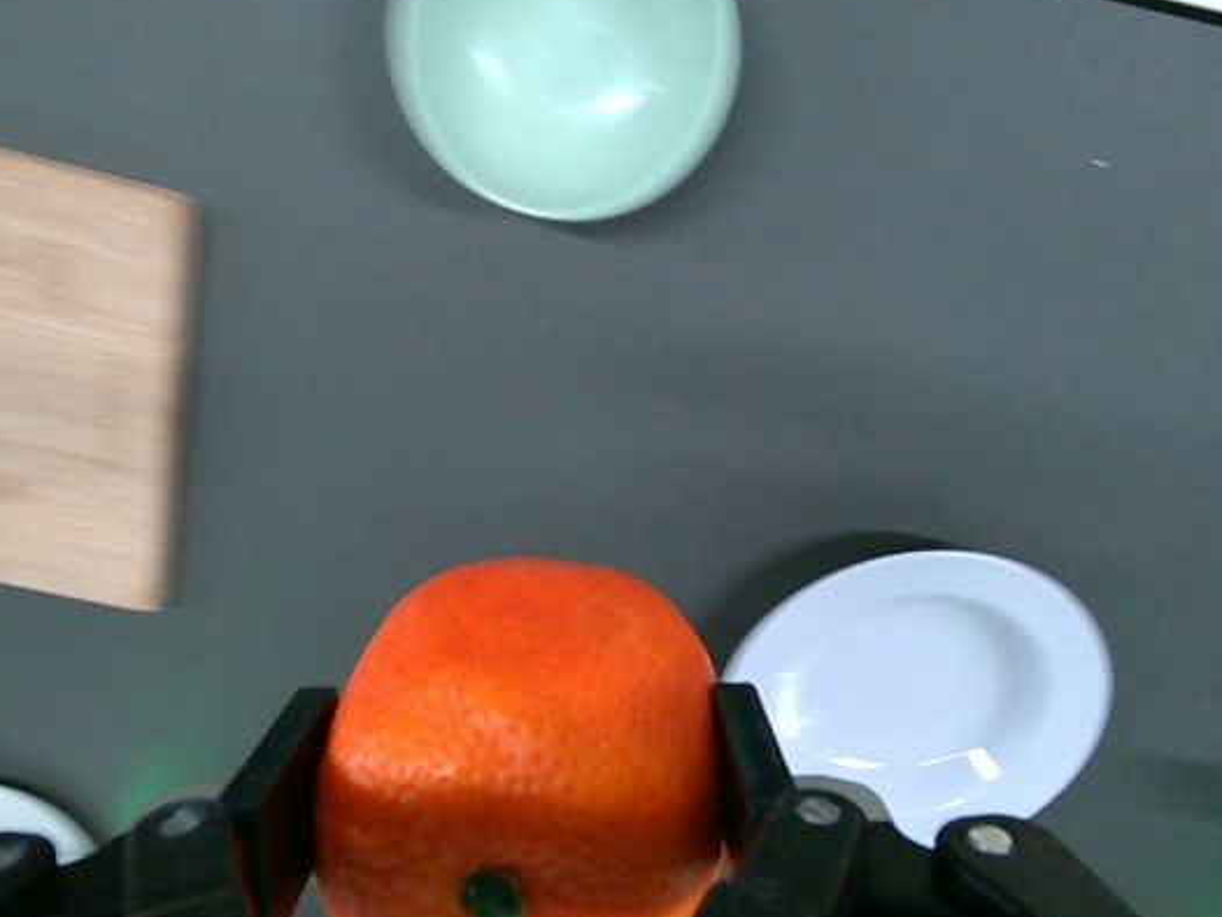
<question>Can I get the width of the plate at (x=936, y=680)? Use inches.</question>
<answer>7.5 in</answer>
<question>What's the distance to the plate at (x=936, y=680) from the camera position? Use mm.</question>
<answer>536 mm</answer>
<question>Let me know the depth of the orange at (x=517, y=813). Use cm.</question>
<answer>12.4 cm</answer>
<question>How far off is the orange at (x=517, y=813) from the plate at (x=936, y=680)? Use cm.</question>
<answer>47.8 cm</answer>
